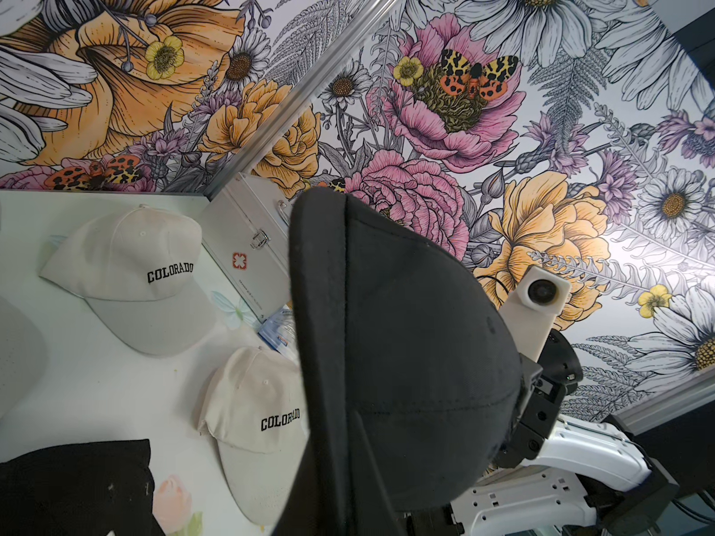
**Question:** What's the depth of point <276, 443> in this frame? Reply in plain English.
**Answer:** Looks like 44.8 centimetres.

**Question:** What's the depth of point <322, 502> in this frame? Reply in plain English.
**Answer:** Looks like 6.1 centimetres.

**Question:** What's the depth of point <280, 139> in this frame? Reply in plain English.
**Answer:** Looks like 75.5 centimetres.

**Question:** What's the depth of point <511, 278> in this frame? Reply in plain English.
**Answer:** Looks like 73.1 centimetres.

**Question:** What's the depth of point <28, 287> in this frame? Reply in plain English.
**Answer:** Looks like 32.5 centimetres.

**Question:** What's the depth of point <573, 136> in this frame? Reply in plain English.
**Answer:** Looks like 65.5 centimetres.

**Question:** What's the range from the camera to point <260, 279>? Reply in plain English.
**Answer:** The camera is 61.4 centimetres from point <260, 279>.

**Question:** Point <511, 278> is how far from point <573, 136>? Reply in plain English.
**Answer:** Straight line: 30.5 centimetres.

